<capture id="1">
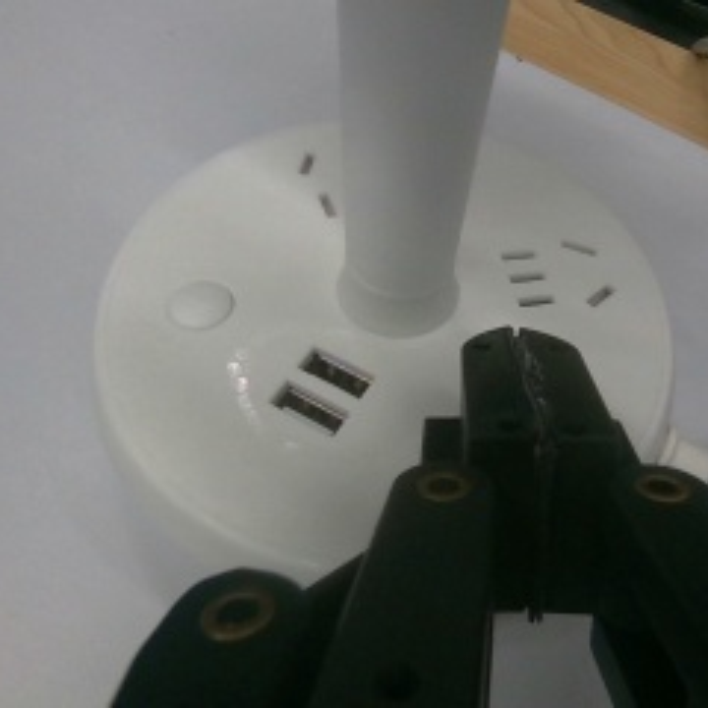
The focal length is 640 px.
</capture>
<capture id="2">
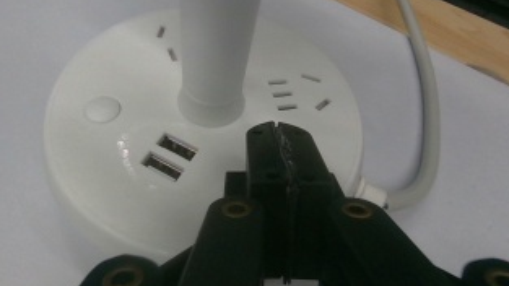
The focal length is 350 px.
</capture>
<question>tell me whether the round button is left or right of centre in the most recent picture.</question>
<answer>Left.</answer>
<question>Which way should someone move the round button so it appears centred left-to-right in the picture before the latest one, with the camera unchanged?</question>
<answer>Right.</answer>
